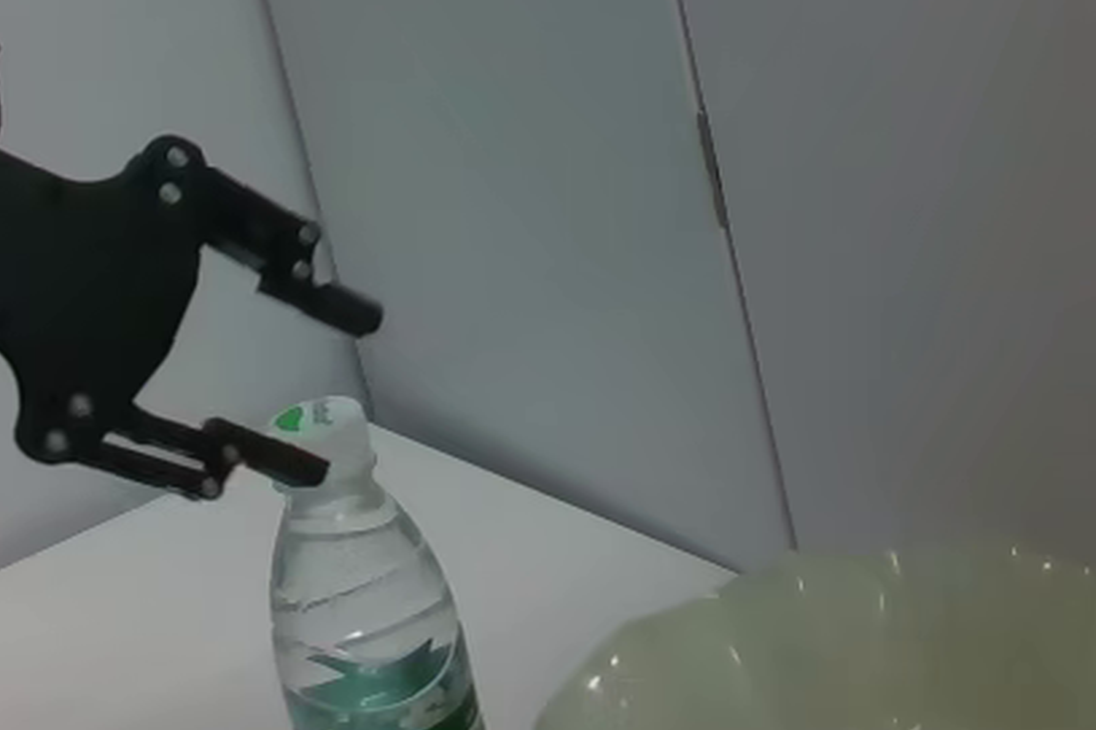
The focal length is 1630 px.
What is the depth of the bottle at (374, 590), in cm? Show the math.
Physical span ≈ 5.4 cm
Opposite edges: (271, 613), (442, 575)
Apparent span = √((442 - 271)² + (613 - 575)²) = 175 px
Depth = focal length · physical span / apparent span = 1630 · 5.4 / 175 = 50.3 cm
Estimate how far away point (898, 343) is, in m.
0.571
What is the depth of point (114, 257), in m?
0.406
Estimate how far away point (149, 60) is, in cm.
92.6
